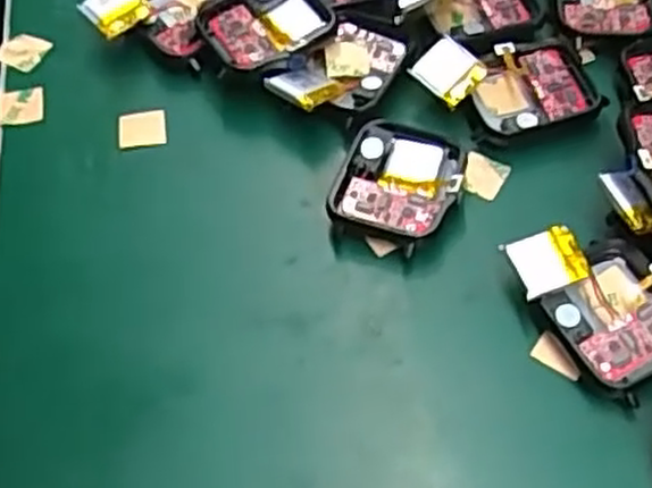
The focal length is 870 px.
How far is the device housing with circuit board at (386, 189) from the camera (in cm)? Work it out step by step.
Opposite edges: (434, 134), (377, 253)
True span ~ 4.2 cm
Span in the image = sqrt((434 - 377)**2 + (253 - 134)**2) = 132 px
Depth = focal length * true span / span in the image = 870 * 4.2 / 132 = 27.7 cm
